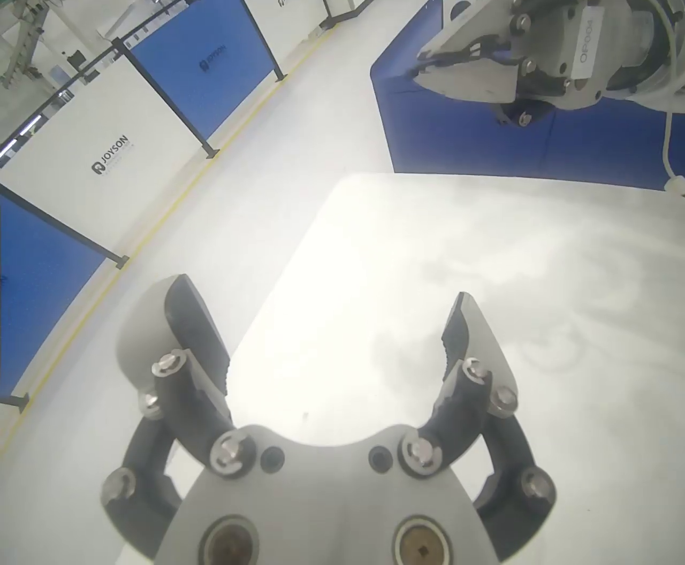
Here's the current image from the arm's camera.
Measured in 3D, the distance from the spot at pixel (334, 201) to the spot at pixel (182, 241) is 2.0 m.
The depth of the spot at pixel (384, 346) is 0.4 m.
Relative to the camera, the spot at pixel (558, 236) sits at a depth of 0.3 m.
